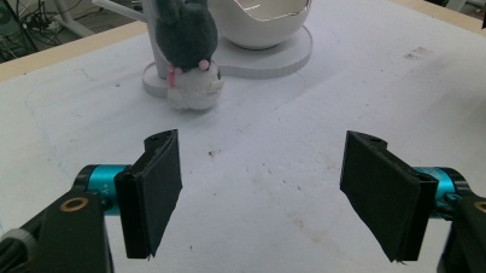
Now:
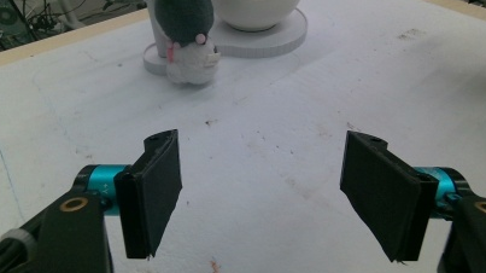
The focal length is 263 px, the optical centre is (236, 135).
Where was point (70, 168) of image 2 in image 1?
hidden
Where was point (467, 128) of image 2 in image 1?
[479, 161]
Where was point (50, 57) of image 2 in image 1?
[43, 75]
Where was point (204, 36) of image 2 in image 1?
[207, 62]
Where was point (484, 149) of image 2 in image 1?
out of view
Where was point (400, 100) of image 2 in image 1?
[410, 128]
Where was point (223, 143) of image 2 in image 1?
[227, 177]
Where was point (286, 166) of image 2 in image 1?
[294, 204]
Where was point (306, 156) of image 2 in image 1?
[315, 192]
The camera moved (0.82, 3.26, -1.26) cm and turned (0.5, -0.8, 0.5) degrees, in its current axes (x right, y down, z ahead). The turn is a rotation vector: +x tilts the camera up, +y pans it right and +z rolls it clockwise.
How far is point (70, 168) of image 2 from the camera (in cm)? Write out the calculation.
Same point in image 1: hidden, so can't triangulate
Estimated depth ~ 22.8 cm
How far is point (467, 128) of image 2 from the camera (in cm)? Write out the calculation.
Same point in image 1: (479, 161)
Lens distortion: small
Without the rotation = (479, 161) rotated by (-0.5, 0.8, -0.5) degrees = (486, 162)
Shift in y = 162 - 128 = 34 px
Pixels from centre = 162 - 135 = 27 px
Depth = (focal length * move down - pixels from centre * move ahead) / shift = (263 * 3.26 - 27 * (-1.26)) / 34 = (857.38 - (-34.02)) / 34 = 891.4 / 34 = 26.2 cm
